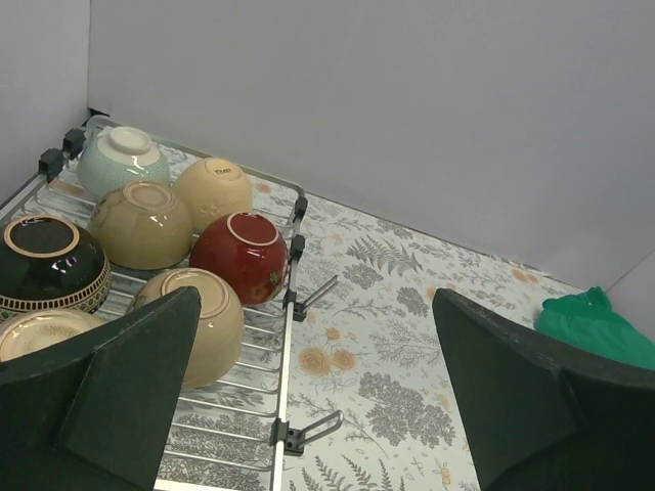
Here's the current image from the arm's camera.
Which side of the image has the black bowl at (53,263) in it, left or right?
Answer:
Left
Sweeping your eyes across from the right edge, would the black bowl at (53,263) be seen before or after the midpoint?
Answer:
After
